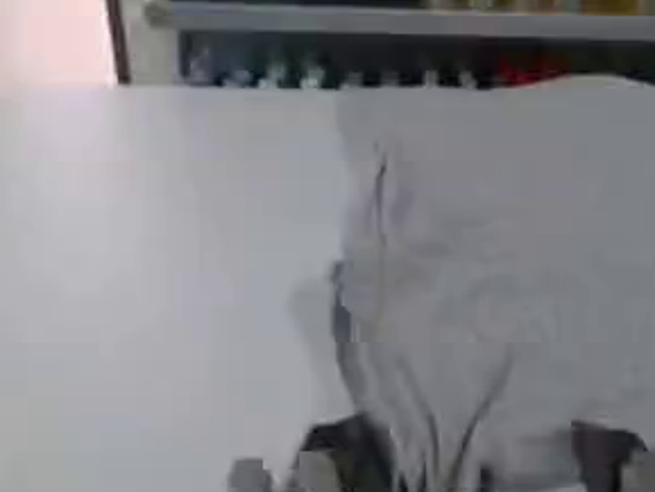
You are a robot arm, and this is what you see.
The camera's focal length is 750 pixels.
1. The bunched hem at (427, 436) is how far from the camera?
About 22.6 cm.
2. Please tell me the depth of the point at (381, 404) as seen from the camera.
About 24.2 cm.
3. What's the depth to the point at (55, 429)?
About 24.0 cm.
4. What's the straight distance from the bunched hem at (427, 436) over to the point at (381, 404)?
About 2.1 cm.
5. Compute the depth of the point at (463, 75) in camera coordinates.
About 142.5 cm.
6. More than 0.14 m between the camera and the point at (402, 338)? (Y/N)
Y.
